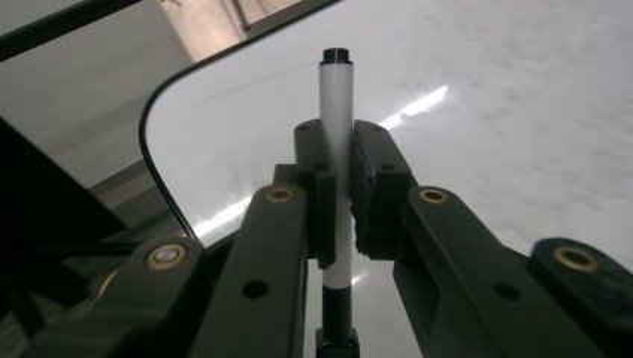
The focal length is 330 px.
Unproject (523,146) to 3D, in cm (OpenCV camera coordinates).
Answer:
(10.8, -1.7, 16.9)

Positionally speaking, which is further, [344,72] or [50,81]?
[50,81]

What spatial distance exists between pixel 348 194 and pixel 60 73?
1.516m

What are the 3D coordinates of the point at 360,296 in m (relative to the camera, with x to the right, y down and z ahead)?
(0.020, 0.054, 0.151)

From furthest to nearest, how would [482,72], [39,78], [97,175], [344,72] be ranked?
[97,175]
[39,78]
[482,72]
[344,72]

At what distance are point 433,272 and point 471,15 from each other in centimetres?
16.3

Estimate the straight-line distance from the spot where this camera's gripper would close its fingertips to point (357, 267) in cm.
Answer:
6.5

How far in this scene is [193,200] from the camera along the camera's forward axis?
148 mm

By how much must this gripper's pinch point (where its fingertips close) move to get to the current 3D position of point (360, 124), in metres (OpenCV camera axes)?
(0.010, -0.014, 0.002)

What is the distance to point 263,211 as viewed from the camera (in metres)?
0.074

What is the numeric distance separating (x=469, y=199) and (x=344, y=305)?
0.286 feet

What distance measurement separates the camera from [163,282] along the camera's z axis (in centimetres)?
5.7

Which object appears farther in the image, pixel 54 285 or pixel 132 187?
pixel 132 187

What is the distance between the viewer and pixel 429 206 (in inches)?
2.98

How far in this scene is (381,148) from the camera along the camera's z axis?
0.095 m

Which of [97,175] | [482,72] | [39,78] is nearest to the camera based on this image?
[482,72]

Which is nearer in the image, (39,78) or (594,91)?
(594,91)

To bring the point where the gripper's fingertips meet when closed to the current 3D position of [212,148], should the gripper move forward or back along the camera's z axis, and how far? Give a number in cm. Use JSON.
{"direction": "forward", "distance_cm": 4.4}

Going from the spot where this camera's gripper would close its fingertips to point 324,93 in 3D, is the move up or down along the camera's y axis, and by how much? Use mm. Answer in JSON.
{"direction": "up", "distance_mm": 23}

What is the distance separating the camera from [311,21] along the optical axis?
0.164m

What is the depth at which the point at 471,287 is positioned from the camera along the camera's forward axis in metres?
0.054

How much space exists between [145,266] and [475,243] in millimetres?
64

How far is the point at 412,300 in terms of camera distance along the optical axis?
0.079 metres

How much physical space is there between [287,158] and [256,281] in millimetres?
103

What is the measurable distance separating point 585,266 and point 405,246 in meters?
0.036

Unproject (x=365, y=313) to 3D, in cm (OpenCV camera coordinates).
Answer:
(2.2, 6.3, 15.0)

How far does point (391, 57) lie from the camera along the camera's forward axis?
0.166 meters
